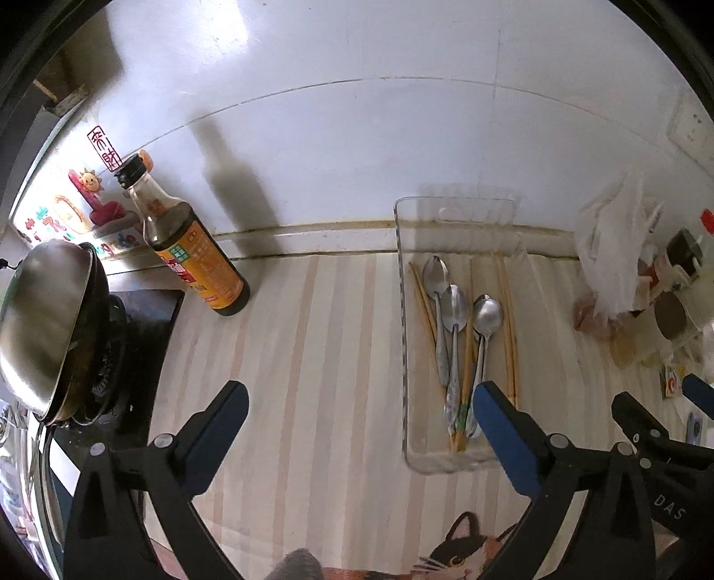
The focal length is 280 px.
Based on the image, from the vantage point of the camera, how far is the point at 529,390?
250 mm

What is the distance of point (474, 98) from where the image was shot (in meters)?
0.175

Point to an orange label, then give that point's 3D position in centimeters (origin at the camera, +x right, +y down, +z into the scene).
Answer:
(196, 258), at (-17.1, -4.6, 24.8)

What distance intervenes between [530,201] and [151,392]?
0.567 m

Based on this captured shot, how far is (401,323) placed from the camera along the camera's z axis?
12.20 inches

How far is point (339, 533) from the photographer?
203 mm

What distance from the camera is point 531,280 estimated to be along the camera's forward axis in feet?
1.022

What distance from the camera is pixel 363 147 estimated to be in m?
0.240

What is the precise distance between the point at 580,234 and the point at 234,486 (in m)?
0.501

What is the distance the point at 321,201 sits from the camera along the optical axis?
1.017 feet

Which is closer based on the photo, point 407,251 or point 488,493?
point 488,493

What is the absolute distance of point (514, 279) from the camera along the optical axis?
1.037 feet

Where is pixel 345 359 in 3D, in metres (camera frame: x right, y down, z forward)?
(-0.016, 0.062, 0.298)

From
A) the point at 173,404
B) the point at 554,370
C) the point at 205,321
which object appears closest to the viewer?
the point at 554,370

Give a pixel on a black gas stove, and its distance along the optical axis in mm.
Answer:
(143,361), 323 mm

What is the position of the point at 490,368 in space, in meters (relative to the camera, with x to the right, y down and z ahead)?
(0.143, 0.071, 0.269)

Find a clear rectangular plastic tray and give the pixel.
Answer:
[408, 338]

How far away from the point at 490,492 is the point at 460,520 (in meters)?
0.042

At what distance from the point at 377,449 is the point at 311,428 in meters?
0.072
